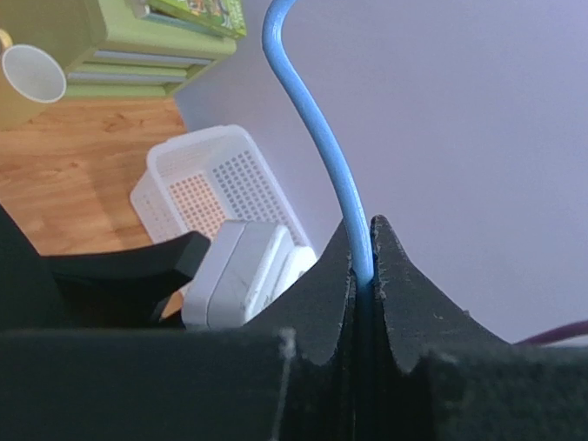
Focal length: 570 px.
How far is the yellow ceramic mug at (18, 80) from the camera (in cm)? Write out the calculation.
Real size ≈ 11.3 cm
Opposite edges: (10, 128), (26, 44)
Apparent size = √((26 - 10)² + (128 - 44)²) = 86 px
Distance from the camera = focal length · real size / apparent size = 570 · 11.3 / 86 = 74.9 cm
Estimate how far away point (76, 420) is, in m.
0.030
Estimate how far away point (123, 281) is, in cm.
24.1
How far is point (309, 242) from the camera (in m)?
1.026
